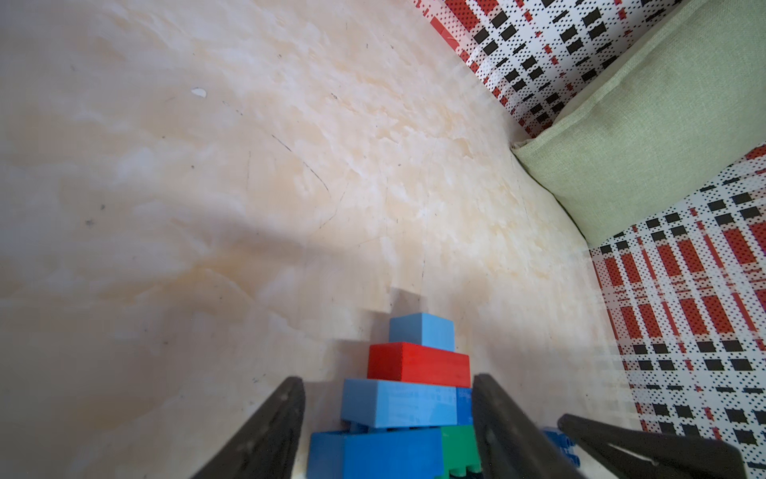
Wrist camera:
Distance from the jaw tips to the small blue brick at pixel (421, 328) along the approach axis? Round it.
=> 6 centimeters more.
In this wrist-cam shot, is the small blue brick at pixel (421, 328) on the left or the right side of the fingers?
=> The answer is right.
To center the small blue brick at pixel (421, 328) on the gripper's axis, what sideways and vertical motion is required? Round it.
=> Move 2 centimeters right and 4 centimeters down.
